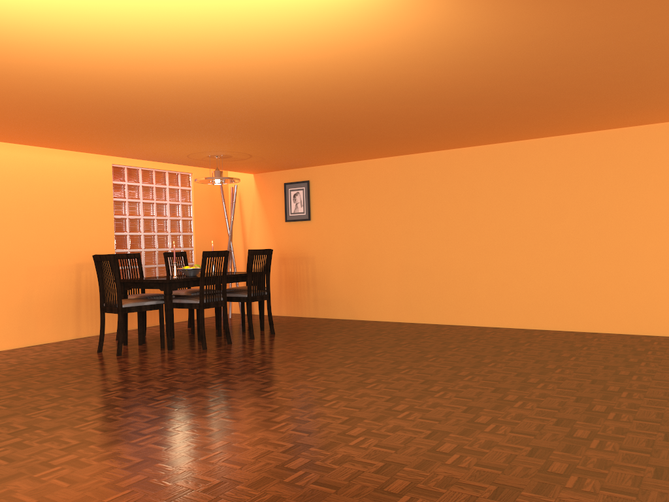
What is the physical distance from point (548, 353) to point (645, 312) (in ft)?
4.06

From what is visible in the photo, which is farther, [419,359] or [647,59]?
[419,359]

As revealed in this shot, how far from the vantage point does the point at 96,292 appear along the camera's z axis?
573 centimetres

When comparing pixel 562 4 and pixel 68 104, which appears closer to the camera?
pixel 562 4

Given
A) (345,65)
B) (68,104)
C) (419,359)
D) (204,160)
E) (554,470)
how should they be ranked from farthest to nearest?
(204,160) > (419,359) > (68,104) > (345,65) > (554,470)

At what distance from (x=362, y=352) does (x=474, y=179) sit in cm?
216

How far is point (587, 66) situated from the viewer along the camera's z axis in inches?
121

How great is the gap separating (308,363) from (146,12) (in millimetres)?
2535

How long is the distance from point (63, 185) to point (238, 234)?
7.41ft

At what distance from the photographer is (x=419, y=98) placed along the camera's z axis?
11.9 feet

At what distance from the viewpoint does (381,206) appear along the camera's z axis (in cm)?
609

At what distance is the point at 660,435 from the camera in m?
2.35

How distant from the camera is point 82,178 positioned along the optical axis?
563 centimetres

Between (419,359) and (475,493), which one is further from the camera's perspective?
(419,359)

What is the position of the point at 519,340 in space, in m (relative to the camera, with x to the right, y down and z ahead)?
(1.49, 0.72, 4.67)

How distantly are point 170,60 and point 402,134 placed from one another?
246 cm

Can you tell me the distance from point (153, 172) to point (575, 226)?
433cm

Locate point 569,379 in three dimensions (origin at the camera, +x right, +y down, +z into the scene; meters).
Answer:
(1.35, 0.74, 3.34)

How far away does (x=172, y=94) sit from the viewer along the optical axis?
3349mm

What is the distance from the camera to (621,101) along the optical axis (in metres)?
3.87

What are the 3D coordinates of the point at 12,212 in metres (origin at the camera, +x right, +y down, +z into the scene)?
(-2.82, -0.34, 5.07)

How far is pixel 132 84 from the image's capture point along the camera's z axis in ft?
10.3

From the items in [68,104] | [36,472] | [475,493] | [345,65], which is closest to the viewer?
[475,493]
